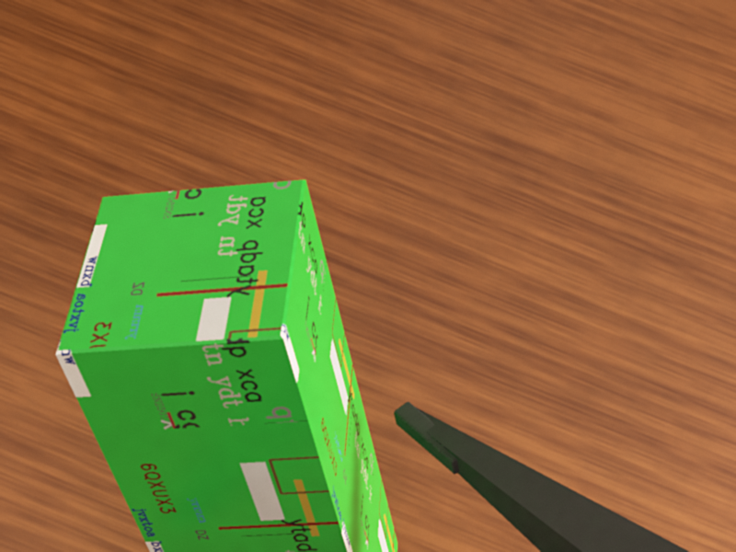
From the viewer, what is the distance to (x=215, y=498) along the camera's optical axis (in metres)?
0.435

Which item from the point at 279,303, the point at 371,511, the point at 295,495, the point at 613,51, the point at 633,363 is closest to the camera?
the point at 279,303

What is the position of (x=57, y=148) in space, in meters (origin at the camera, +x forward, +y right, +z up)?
(0.692, -0.160, 0.066)

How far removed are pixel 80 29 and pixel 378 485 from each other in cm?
32.1

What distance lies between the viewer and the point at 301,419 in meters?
0.404

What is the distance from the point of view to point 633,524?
0.421 m

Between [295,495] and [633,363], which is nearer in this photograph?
[295,495]

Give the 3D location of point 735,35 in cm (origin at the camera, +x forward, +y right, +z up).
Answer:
(73.6, 20.1, 13.2)

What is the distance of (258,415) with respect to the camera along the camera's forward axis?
40.4cm

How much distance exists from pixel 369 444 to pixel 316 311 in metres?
0.100

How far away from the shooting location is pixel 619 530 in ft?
1.380

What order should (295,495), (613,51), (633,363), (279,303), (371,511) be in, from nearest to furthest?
(279,303)
(295,495)
(371,511)
(633,363)
(613,51)

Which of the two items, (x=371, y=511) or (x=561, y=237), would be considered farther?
(x=561, y=237)

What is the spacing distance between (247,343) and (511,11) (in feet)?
1.318

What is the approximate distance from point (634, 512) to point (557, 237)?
145 millimetres

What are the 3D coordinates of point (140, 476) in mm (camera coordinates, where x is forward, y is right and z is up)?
(429, -73, -64)

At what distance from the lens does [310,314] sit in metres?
0.419

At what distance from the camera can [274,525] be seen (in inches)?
17.47

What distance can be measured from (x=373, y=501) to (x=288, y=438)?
11.1cm

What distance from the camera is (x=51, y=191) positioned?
68.5cm

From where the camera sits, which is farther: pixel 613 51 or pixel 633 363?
pixel 613 51

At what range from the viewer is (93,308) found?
400 mm

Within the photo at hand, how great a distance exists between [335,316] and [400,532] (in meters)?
0.219
